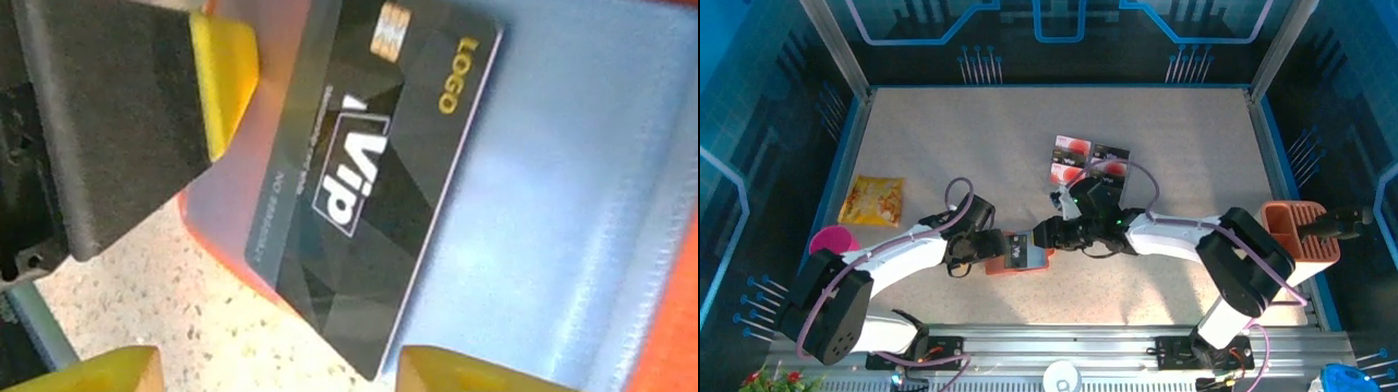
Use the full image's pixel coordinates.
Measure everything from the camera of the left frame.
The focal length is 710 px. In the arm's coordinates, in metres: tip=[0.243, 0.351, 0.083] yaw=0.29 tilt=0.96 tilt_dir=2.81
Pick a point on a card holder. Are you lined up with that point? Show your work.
Card holder: pixel (591, 150)
Spot straight below the gripper: (527, 306)
Gap right in the picture ≈ 0.012 m
Gap up in the picture ≈ 0.030 m
Picture right, in the arm's axes = (cos(yaw), sin(yaw)) = (cos(0.29), sin(0.29)) = (0.958, 0.286)
Picture up, in the arm's axes = (-sin(yaw), cos(yaw)) = (-0.286, 0.958)
Move = gap right × picture right + gap up × picture up = 0.012 × (0.958, 0.286) + 0.030 × (-0.286, 0.958) = (0.003, 0.032) m
Target = tip + move = (0.243, 0.351) + (0.003, 0.032) = (0.246, 0.383) m
Distance to move = √(0.003² + 0.032²) = 0.032 m
Lined up (within 0.02 m)? 0.032 ≥ 0.02, so no
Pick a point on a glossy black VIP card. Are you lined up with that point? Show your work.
Glossy black VIP card: pixel (384, 170)
Spot straight below the gripper: (527, 306)
Gap right in the picture ≈ -0.031 m
Gap up in the picture ≈ 0.025 m
Picture right, in the arm's axes = (cos(yaw), sin(yaw)) = (cos(0.29), sin(0.29)) = (0.958, 0.286)
Picture up, in the arm's axes = (-sin(yaw), cos(yaw)) = (-0.286, 0.958)
Move = gap right × picture right + gap up × picture up = -0.031 × (0.958, 0.286) + 0.025 × (-0.286, 0.958) = (-0.037, 0.015) m
Target = tip + move = (0.243, 0.351) + (-0.037, 0.015) = (0.206, 0.366) m
Distance to move = √((-0.037)² + 0.015²) = 0.040 m
Lined up (within 0.02 m)? 0.040 ≥ 0.02, so no
